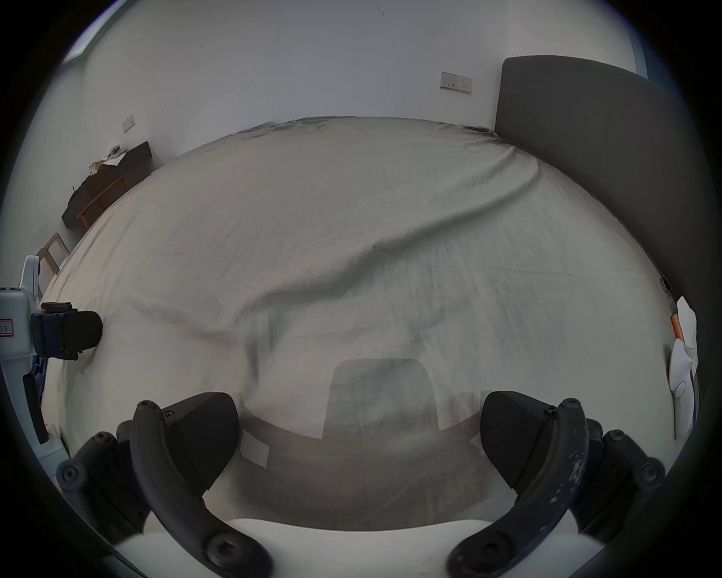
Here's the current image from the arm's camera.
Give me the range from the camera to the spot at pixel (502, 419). 6.1 centimetres
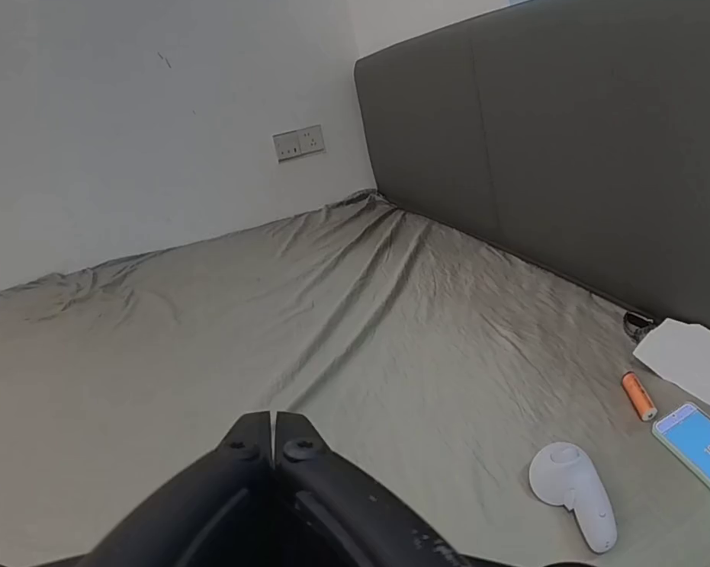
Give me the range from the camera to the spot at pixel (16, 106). 108.0 centimetres
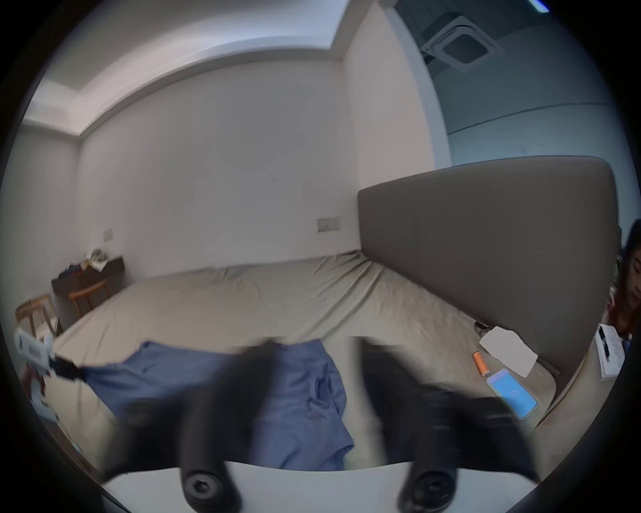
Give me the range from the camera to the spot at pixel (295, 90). 118.6 centimetres
